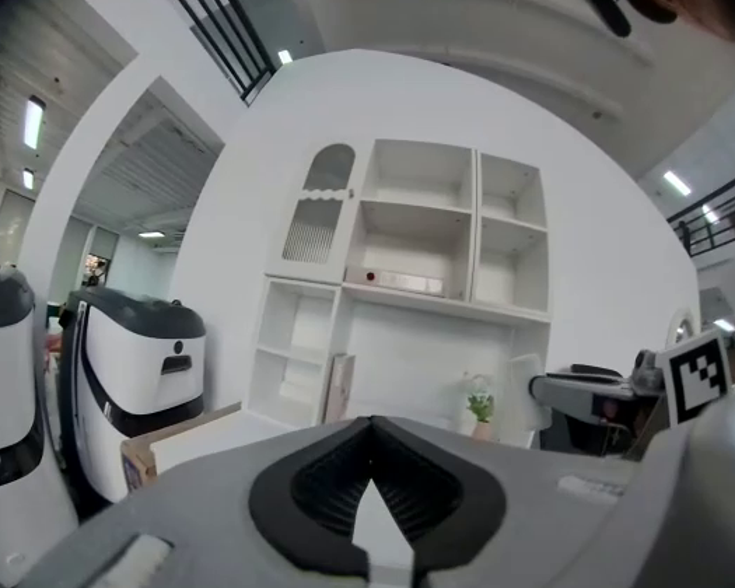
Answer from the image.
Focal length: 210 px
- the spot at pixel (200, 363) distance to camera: 84.4 cm
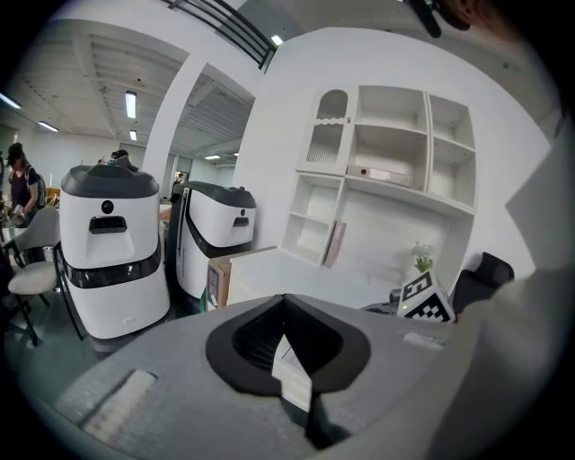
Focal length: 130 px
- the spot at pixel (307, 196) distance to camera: 99.1 cm
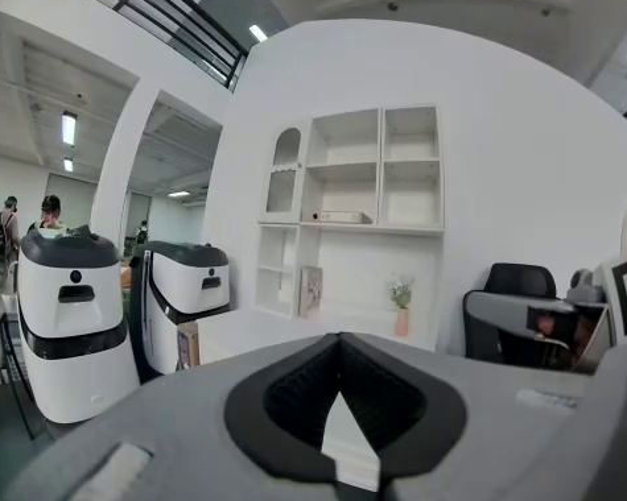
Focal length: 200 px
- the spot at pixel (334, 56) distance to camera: 129.9 cm
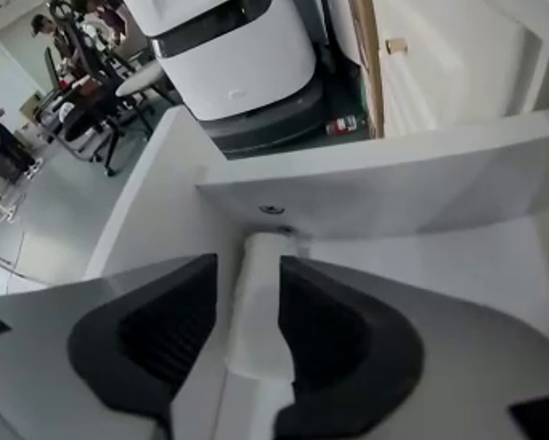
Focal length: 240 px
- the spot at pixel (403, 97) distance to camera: 33.2 cm
